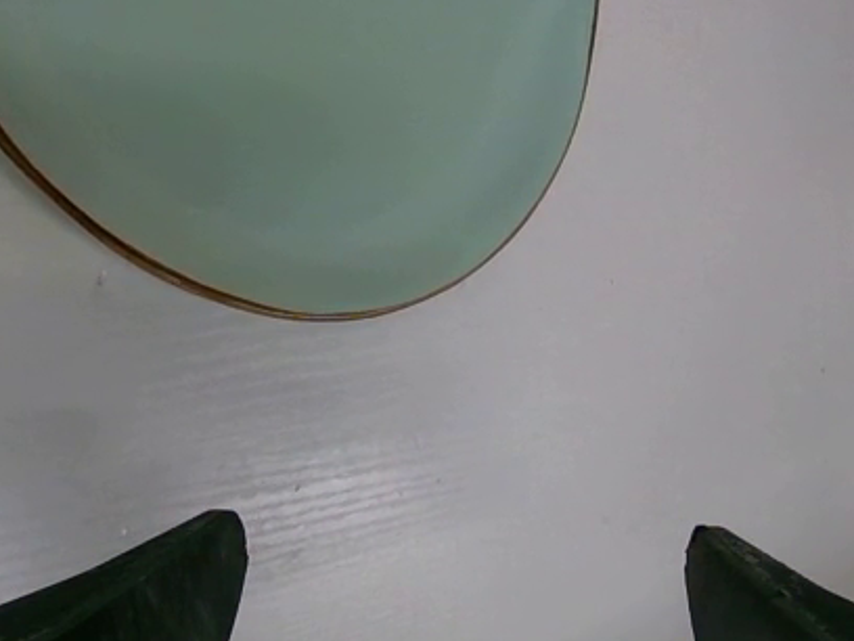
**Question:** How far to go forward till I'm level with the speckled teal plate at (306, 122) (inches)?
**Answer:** 5.4 inches

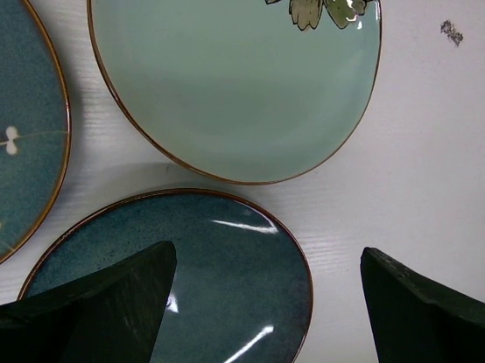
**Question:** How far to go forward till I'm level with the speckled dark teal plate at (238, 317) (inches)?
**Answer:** 1.3 inches

